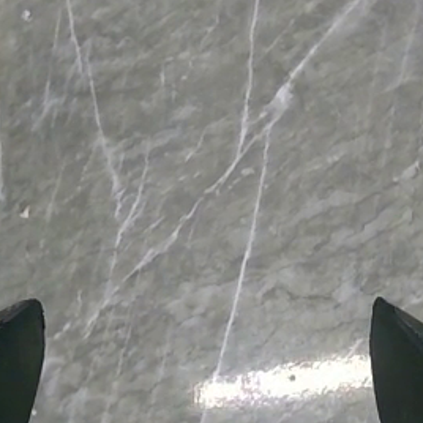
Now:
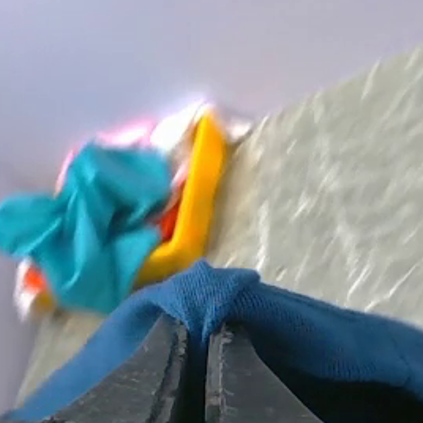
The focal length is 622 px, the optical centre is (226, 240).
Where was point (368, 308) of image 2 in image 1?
[143, 262]
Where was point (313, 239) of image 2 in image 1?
[64, 156]
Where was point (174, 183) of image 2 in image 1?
out of view
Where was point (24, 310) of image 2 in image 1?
out of view
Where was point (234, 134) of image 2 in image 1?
out of view
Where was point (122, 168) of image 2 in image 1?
out of view
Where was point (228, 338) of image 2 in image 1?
on the gripper
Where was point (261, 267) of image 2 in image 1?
out of view
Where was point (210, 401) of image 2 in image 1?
on the gripper
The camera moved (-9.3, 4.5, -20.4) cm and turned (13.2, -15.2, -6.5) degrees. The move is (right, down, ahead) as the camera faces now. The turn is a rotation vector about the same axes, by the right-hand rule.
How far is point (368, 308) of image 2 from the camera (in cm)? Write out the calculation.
Same point in image 1: (143, 262)
Lens distortion: small
Corrected for the turn = (143, 262) rotated by (-13.2, 15.2, 6.5) degrees = (299, 409)
Disparity in y = 409 - 308 = 101 px
Pixels from centre = 409 - 240 = 169 px
Depth = (focal length * move down - pixels from centre * move ahead) / disparity = (622 * 4.5 - 169 * (-20.4)) / 101 = (2799 - (-3447.6)) / 101 = 6246.6 / 101 = 61.8 cm
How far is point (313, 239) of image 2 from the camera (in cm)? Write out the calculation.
Same point in image 1: (64, 156)
Lens distortion: small
Corrected for the turn = (64, 156) rotated by (-13.2, 15.2, 6.5) degrees = (235, 293)
Disparity in x = 235 - 313 = -78 px
Pixels from centre = 235 - 226 = 9 px
Depth = (focal length * move right - pixels from centre * move ahead) / disparity = (622 * (-9.3) - 9 * (-20.4)) / (-78) = (-5784.6 - (-183.6)) / (-78) = -5601 / (-78) = 71.8 cm
